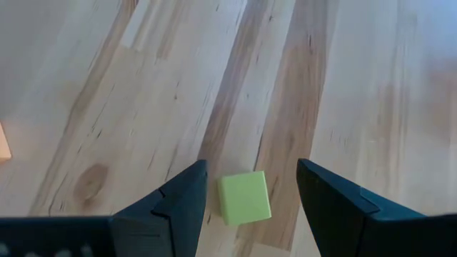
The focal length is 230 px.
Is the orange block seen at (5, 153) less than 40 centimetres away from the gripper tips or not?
Yes.

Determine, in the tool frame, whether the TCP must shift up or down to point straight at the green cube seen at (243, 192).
Down.

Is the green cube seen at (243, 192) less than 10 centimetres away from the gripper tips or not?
Yes.

